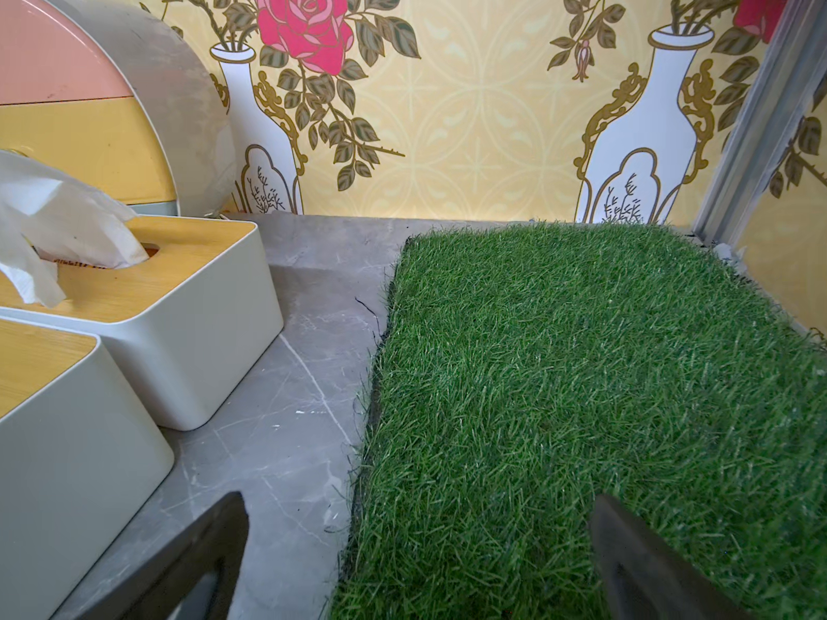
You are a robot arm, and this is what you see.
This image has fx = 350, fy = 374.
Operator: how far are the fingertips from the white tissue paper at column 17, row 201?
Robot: 25.1 centimetres
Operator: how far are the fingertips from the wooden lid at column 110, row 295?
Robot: 22.6 centimetres
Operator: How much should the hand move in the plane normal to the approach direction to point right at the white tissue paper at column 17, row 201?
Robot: left by 21.1 centimetres, up by 5.4 centimetres
